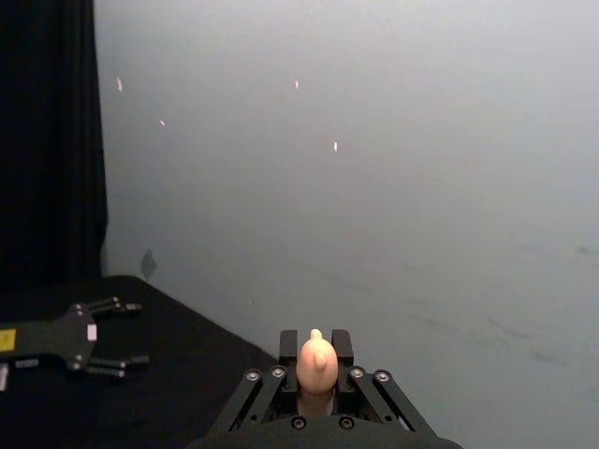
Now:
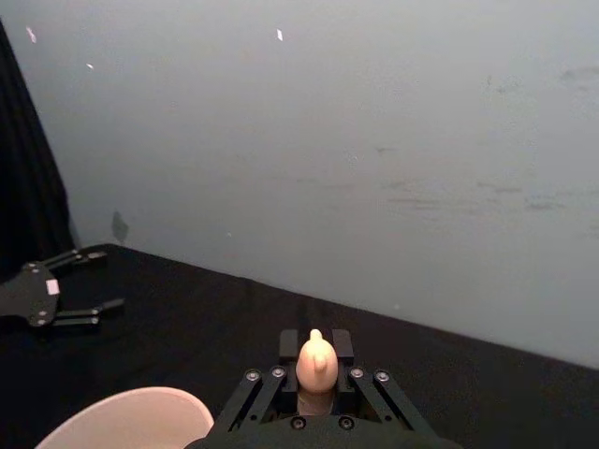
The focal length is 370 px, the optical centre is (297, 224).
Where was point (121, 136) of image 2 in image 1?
[172, 186]
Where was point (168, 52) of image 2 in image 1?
[234, 132]
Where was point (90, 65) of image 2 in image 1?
[162, 122]
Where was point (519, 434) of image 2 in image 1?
out of view
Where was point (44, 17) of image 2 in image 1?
[135, 74]
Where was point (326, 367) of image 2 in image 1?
moved
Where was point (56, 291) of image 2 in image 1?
[94, 337]
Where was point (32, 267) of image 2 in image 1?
[78, 309]
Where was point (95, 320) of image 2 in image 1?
[122, 373]
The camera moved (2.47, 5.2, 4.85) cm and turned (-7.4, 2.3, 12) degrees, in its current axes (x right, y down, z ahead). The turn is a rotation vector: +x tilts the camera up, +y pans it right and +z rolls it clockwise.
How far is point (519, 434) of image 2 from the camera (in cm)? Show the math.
In image 1: out of view, so can't triangulate
Depth by eye ≈ 31.8 cm
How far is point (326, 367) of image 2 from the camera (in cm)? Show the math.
In image 1: it moved, so can't triangulate
Depth by eye ≈ 13.2 cm
